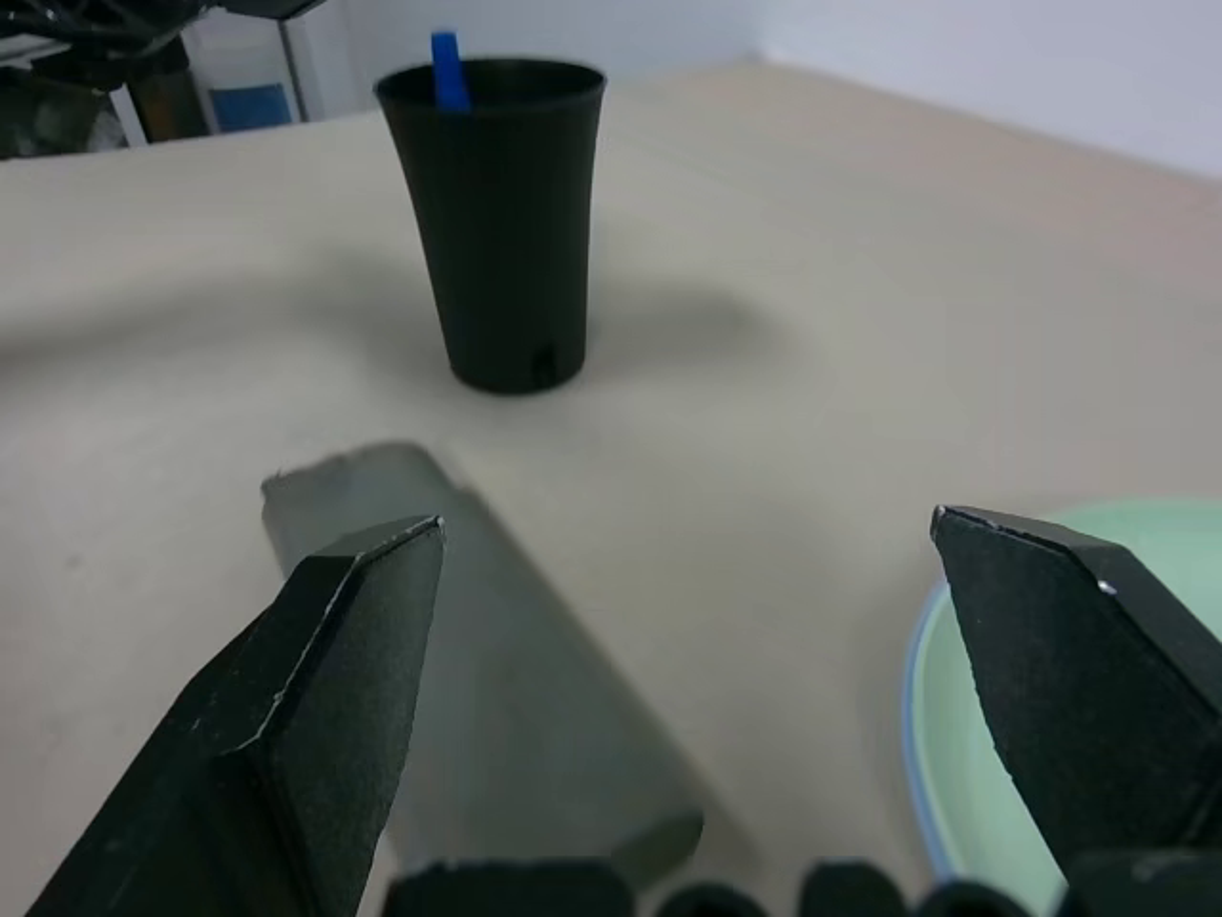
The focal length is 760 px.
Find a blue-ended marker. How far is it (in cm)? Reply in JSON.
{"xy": [447, 65], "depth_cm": 27.2}
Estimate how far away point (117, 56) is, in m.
0.258
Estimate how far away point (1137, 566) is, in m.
0.073
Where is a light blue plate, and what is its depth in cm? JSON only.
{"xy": [978, 830], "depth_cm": 16.0}
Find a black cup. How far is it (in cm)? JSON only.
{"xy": [516, 342], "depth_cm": 28.4}
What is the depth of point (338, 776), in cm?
6.9
